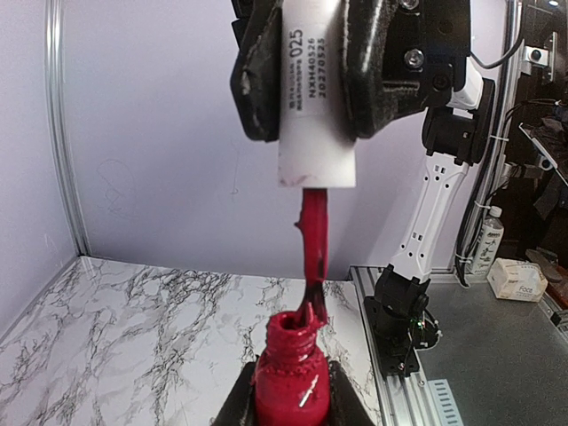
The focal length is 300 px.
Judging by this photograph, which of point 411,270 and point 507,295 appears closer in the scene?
point 411,270

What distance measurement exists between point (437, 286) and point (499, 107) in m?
0.440

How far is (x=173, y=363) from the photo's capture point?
425 mm

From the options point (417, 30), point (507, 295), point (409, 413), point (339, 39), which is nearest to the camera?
point (339, 39)

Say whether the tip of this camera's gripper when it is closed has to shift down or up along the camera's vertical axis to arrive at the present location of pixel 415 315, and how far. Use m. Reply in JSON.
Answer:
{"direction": "down", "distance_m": 0.101}

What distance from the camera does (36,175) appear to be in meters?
0.517

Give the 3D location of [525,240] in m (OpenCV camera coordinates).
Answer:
(1.097, 0.103, 1.093)

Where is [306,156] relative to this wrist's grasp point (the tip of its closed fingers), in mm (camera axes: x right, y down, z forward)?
(2, -65, -36)

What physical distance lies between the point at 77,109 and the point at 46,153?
13.0cm

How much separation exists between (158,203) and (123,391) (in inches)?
16.58

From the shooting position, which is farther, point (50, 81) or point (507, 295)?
point (507, 295)

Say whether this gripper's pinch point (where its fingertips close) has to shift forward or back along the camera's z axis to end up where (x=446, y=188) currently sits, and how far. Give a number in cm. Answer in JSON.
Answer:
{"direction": "forward", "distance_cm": 29.0}

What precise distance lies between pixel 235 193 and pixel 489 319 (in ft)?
2.082

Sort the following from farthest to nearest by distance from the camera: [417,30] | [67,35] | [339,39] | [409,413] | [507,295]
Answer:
[507,295] → [67,35] → [409,413] → [417,30] → [339,39]

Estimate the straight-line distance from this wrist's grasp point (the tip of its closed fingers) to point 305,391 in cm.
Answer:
3.2

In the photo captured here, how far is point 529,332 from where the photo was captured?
48.8 centimetres

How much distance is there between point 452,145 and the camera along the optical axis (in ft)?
1.217

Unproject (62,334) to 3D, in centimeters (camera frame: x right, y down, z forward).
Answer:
(-43.3, 22.0, 42.9)

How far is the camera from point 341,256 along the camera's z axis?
2.300ft

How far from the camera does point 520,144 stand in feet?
1.764

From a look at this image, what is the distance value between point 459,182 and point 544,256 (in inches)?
46.06

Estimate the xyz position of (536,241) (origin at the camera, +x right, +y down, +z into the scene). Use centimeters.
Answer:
(114.2, 10.7, 106.0)

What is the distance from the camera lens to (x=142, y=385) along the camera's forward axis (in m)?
0.377

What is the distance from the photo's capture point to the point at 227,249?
27.46 inches

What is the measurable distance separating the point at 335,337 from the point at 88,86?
0.741 metres

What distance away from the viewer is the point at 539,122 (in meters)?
0.503

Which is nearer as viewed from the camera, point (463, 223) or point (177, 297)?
point (177, 297)
